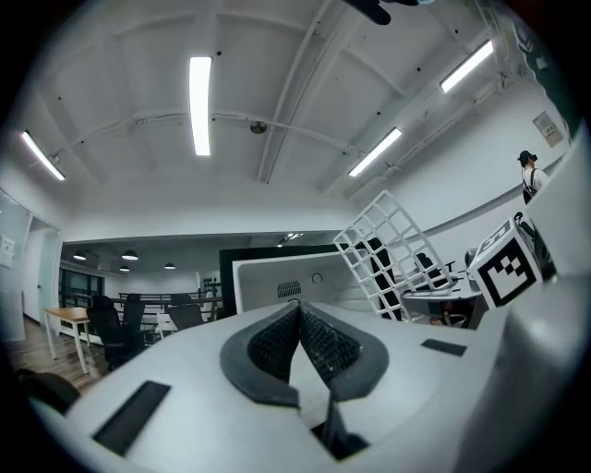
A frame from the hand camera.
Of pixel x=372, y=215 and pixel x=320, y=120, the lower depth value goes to pixel x=320, y=120.
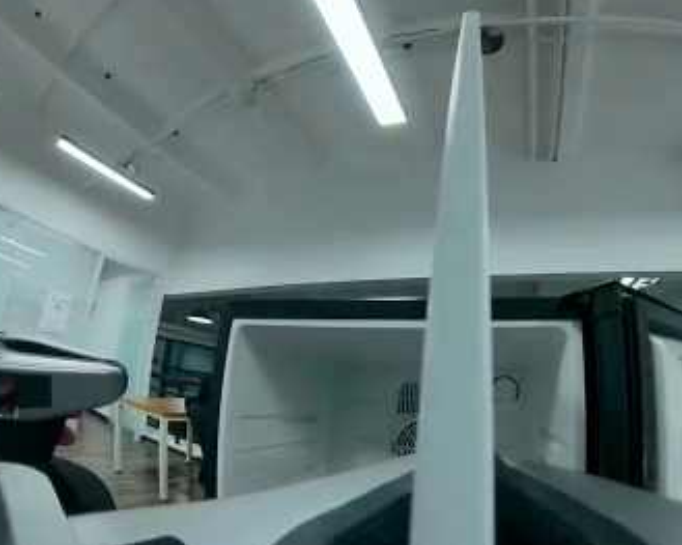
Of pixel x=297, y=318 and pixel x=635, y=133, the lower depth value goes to pixel x=297, y=318.
